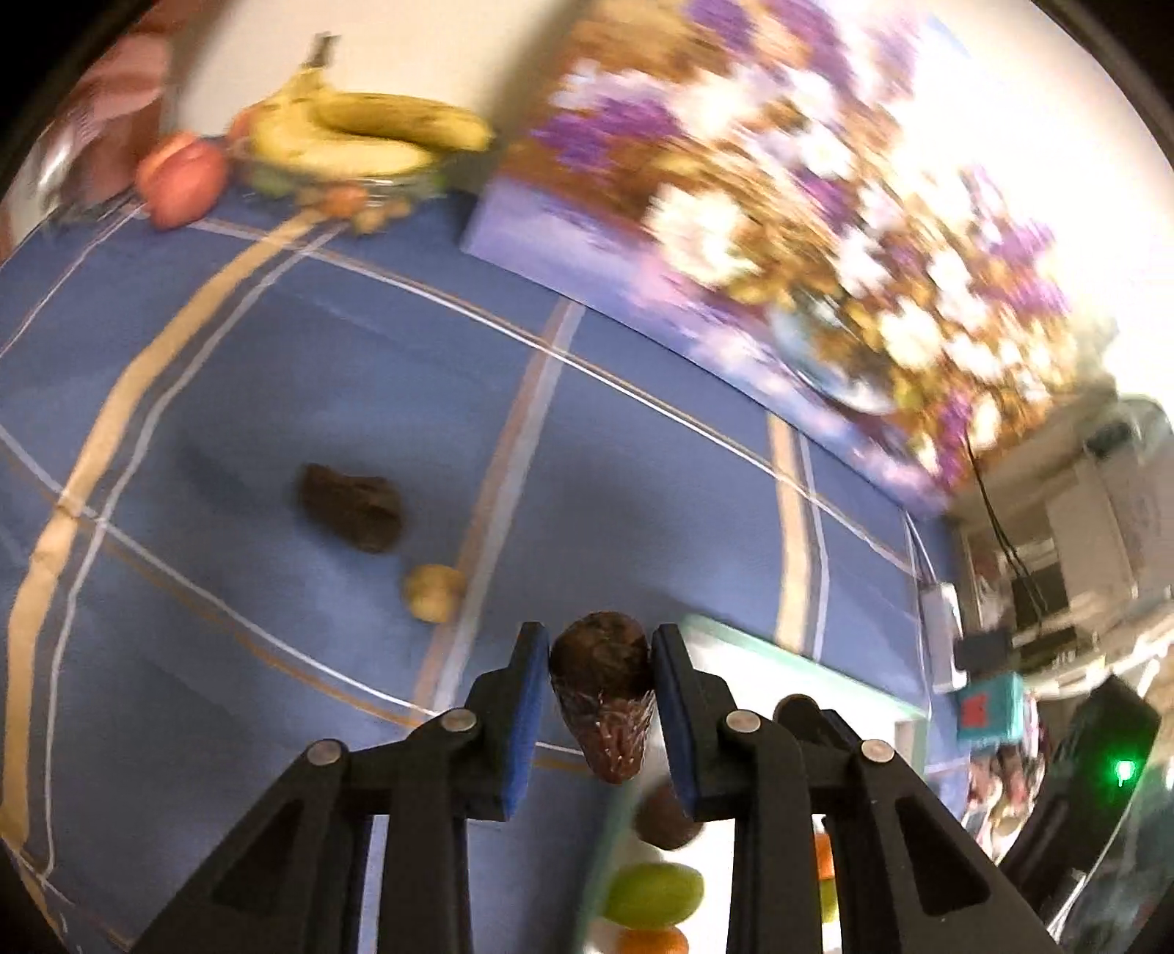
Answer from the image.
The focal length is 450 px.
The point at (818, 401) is 0.033 m above the table.
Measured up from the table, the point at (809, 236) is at 0.136 m.
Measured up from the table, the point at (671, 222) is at 0.085 m.
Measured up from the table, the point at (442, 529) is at 0.000 m.
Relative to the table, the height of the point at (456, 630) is 0.000 m.
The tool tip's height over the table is 0.080 m.
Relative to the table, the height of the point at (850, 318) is 0.107 m.
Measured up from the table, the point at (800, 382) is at 0.036 m.
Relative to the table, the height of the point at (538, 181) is 0.069 m.
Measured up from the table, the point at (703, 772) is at 0.138 m.
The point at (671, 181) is 0.111 m above the table.
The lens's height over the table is 0.201 m.
